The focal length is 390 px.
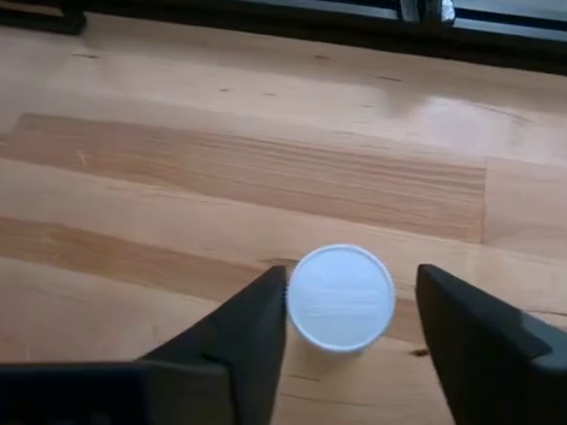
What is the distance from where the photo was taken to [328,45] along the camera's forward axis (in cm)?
19.9

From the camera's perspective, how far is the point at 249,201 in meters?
0.170

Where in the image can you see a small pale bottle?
(341, 299)

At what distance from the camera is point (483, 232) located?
0.150m

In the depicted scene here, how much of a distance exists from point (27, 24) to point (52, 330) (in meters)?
0.170

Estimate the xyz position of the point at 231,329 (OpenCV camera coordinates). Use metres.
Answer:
(-0.009, 0.020, 0.069)

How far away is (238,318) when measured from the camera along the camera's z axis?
73 mm

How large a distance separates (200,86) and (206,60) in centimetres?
1.6

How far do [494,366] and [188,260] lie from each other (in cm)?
12.5

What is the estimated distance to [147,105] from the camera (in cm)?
19.8

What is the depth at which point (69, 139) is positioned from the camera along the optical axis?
0.196 m

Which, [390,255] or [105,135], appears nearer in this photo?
[390,255]

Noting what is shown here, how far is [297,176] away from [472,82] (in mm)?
97

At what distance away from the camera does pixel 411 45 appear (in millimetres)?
188

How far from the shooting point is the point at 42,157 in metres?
0.194

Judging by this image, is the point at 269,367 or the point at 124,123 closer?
the point at 269,367

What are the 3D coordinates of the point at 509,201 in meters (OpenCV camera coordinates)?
(0.094, -0.005, 0.153)

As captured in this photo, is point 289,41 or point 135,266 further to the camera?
point 289,41
